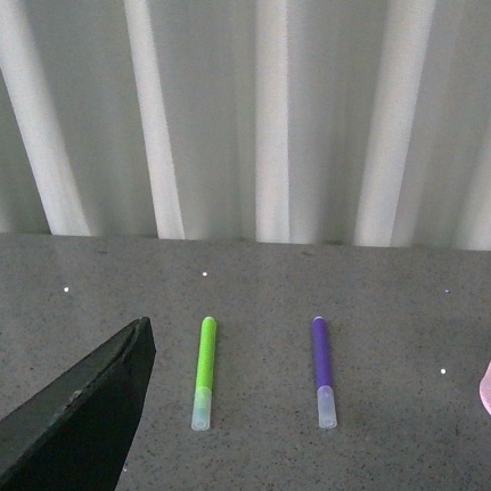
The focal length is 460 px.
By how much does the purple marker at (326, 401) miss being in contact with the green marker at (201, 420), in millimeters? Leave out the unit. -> 96
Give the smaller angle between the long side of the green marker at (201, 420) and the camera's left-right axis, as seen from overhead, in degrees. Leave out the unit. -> 90
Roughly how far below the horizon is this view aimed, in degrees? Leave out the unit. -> 31
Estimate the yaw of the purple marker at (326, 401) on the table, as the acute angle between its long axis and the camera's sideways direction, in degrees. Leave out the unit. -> 86
